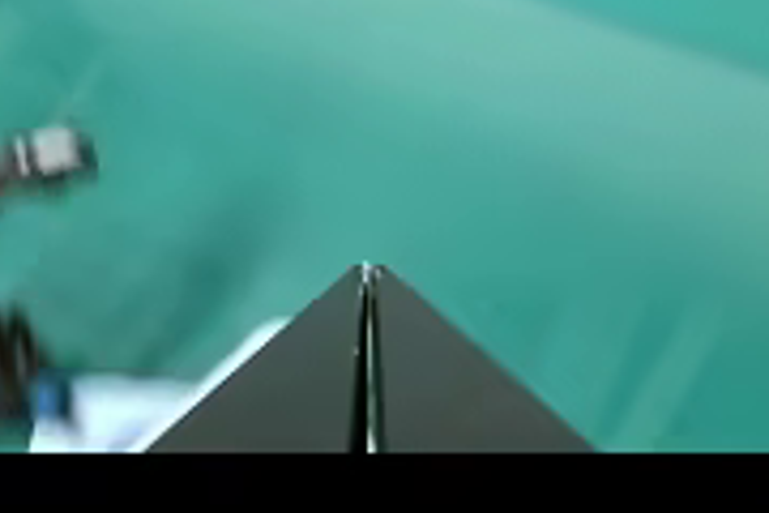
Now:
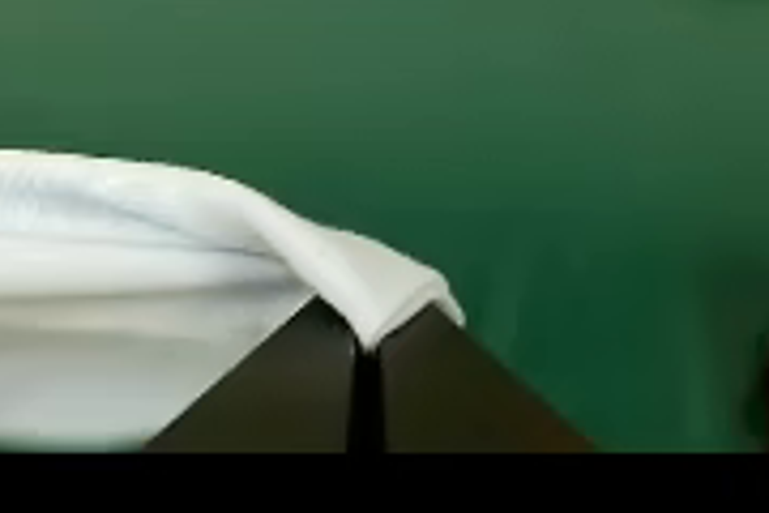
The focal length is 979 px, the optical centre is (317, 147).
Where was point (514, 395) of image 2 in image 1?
on the gripper
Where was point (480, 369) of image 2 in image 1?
on the gripper
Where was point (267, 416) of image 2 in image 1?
on the gripper
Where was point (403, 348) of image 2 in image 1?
on the gripper
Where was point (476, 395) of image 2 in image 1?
on the gripper
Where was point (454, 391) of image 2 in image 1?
on the gripper
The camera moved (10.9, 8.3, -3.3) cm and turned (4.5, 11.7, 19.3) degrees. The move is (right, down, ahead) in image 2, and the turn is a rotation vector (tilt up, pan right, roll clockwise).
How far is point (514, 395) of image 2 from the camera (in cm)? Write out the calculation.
In image 1: it moves with the camera, so can't triangulate
Estimated depth ≈ 11.9 cm
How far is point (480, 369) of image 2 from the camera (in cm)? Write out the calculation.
In image 1: it moves with the camera, so can't triangulate
Estimated depth ≈ 12.7 cm
